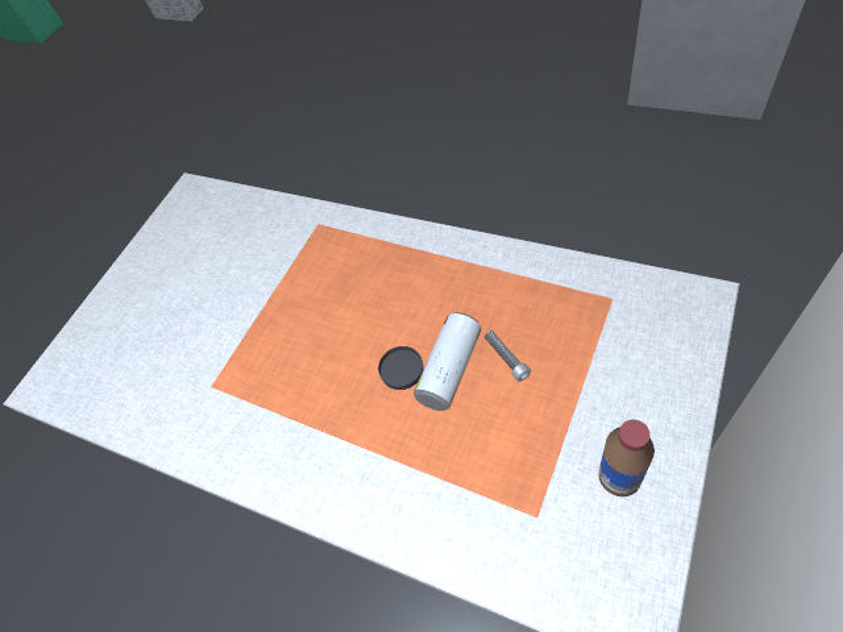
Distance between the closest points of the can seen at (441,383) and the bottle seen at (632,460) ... 20 centimeters
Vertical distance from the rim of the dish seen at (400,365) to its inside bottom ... 1 centimeter
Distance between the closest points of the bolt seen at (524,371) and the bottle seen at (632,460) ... 15 centimeters
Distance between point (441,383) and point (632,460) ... 26 centimeters
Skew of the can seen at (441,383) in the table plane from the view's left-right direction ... 67°
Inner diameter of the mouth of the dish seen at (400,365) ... 6 centimeters
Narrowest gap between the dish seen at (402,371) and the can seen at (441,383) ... 1 centimeter
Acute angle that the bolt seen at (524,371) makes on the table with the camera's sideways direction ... 58°
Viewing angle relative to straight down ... 34°
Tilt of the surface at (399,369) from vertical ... 90°
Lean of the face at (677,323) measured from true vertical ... 90°
